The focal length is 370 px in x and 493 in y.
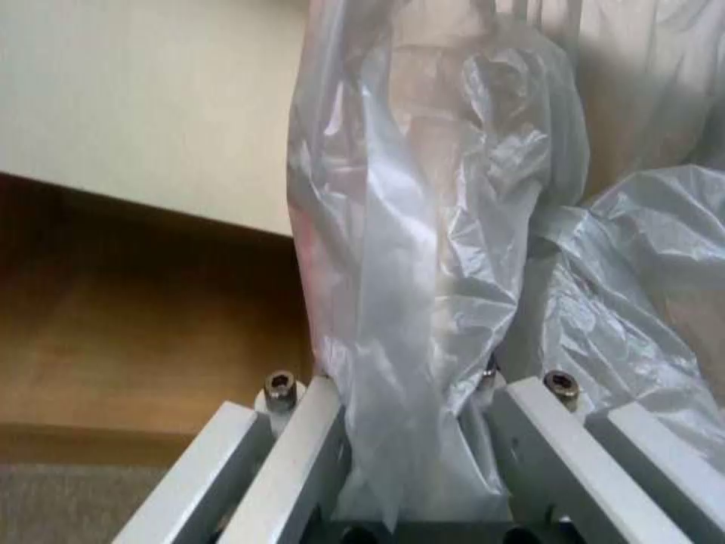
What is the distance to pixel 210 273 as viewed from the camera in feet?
1.916

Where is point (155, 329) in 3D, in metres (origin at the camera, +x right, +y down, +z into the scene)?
(-0.275, 0.058, 0.489)

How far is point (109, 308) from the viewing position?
48.7 centimetres

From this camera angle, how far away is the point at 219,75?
0.236 meters

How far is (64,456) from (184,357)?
141mm

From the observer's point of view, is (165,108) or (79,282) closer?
(165,108)

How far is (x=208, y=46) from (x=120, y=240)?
1.463 feet

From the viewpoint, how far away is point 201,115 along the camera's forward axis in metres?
0.246

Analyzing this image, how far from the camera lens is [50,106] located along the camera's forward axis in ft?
0.757

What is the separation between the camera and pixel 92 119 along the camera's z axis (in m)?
0.237

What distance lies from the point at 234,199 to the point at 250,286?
1.075ft

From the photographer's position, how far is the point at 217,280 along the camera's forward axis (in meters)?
0.576

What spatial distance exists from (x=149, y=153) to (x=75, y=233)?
0.411 m

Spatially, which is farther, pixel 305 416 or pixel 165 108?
pixel 165 108

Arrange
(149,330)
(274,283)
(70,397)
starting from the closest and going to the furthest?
(70,397)
(149,330)
(274,283)

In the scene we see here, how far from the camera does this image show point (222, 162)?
264 mm

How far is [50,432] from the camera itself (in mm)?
385

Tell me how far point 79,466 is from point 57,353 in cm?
10.1

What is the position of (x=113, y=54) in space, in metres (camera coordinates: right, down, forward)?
(-0.151, -0.099, 0.222)

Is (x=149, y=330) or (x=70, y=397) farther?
(x=149, y=330)

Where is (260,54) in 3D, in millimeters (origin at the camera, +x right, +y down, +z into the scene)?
(-65, -103, 234)

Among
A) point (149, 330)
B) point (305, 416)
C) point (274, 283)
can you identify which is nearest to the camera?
point (305, 416)
